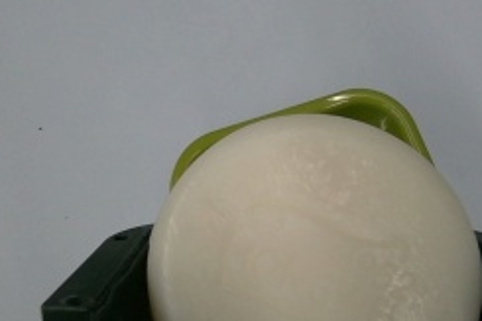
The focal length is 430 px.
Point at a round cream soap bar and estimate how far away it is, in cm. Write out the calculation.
Position in the image: (315, 264)
Edge pixels: (148, 281), (481, 281)
Apparent size = 481 - 148 = 333 px
True size: about 5.9 cm
Distance from the camera = focal length * true size / apparent size = 430 * 5.9 / 333 = 7.6 cm
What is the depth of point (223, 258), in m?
0.073
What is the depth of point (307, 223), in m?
0.073
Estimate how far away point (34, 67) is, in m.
0.210
